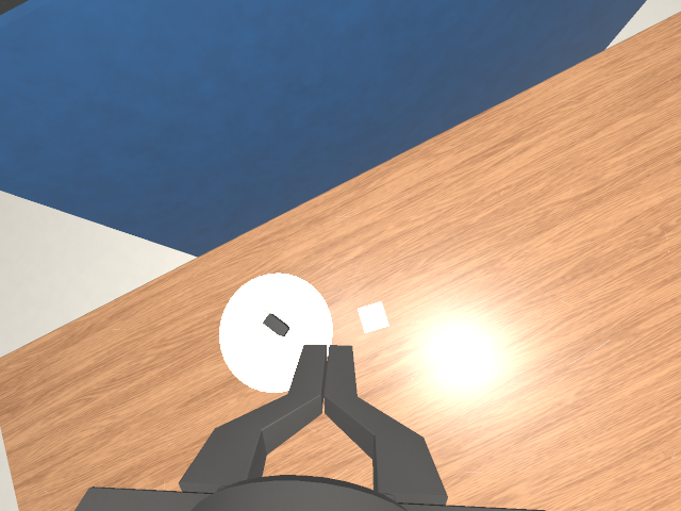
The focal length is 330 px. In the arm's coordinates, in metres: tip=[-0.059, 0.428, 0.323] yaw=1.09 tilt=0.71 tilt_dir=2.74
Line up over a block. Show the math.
Block: pixel (372, 316)
Where the gripper would land if lowered vertically: (363, 328)
Gap right in the image ~ 0.013 m
Gap up in the image ~ 0.016 m
Image right, in the arm's axes = (cos(yaw), sin(yaw)) = (cos(1.09), sin(1.09)) = (0.462, 0.887)
Image up, in the arm's axes = (-sin(yaw), cos(yaw)) = (-0.887, 0.462)
Move = gap right * image right + gap up * image up = 0.013 * (0.462, 0.887) + 0.016 * (-0.887, 0.462) = (-0.008, 0.019) m
Goal = tip + move = (-0.059, 0.428) + (-0.008, 0.019) = (-0.067, 0.447) m
Length of the move = sqrt((-0.008)**2 + 0.019**2) = 0.021 m
Lined up to begin with (within 0.02 m)? 0.021 >= 0.02, so no
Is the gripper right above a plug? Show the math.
Plug: pixel (272, 323)
Where the gripper would land if lowered vertically: (363, 328)
Gap right in the image ~ -0.118 m
Gap up in the image ~ 0.004 m
Image right, in the arm's axes = (cos(yaw), sin(yaw)) = (cos(1.09), sin(1.09)) = (0.462, 0.887)
Image up, in the arm's axes = (-sin(yaw), cos(yaw)) = (-0.887, 0.462)
Move = gap right * image right + gap up * image up = -0.118 * (0.462, 0.887) + 0.004 * (-0.887, 0.462) = (-0.058, -0.103) m
Goal = tip + move = (-0.059, 0.428) + (-0.058, -0.103) = (-0.117, 0.325) m
Length of the move = sqrt((-0.058)**2 + (-0.103)**2) = 0.118 m
Lined up (within 0.02 m)? 0.118 >= 0.02, so no
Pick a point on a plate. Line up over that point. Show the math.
Plate: pixel (262, 345)
Where the gripper would land if lowered vertically: (363, 328)
Gap right in the image ~ -0.135 m
Gap up in the image ~ -0.026 m
Image right, in the arm's axes = (cos(yaw), sin(yaw)) = (cos(1.09), sin(1.09)) = (0.462, 0.887)
Image up, in the arm's axes = (-sin(yaw), cos(yaw)) = (-0.887, 0.462)
Move = gap right * image right + gap up * image up = -0.135 * (0.462, 0.887) + (-0.026) * (-0.887, 0.462) = (-0.039, -0.132) m
Goal = tip + move = (-0.059, 0.428) + (-0.039, -0.132) = (-0.098, 0.296) m
Length of the move = sqrt((-0.039)**2 + (-0.132)**2) = 0.138 m
Lined up to begin with (within 0.02 m)? 0.138 >= 0.02, so no
